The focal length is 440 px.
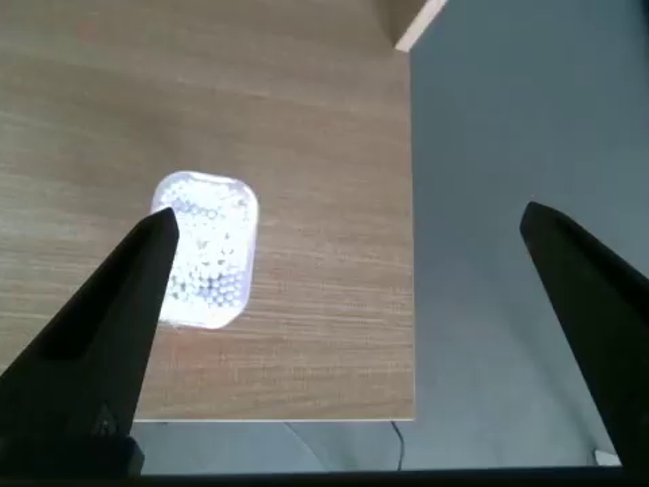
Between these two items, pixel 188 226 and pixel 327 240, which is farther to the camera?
pixel 327 240

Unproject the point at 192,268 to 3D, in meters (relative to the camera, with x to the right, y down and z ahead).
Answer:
(-0.070, 0.013, 0.233)

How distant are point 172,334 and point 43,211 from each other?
0.409ft

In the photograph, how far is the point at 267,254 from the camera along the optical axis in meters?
0.346

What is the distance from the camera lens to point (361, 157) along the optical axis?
39.2 cm

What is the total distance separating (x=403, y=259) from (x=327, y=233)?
0.228ft

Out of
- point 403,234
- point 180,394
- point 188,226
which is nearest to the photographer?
point 188,226

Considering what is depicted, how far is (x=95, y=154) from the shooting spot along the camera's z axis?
323mm

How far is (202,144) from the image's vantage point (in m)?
0.350

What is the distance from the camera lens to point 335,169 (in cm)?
38.2

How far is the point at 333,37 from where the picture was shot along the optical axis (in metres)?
0.412

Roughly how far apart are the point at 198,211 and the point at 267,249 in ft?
0.378

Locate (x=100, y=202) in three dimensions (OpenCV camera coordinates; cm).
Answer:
(-16.3, -3.0, 31.7)

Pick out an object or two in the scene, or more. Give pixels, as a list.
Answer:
- clear plastic container (204, 250)

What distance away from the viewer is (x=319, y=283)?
35.4 cm

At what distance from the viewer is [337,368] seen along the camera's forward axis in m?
0.344

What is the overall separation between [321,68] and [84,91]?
0.647ft

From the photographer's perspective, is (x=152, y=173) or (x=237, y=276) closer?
(x=237, y=276)
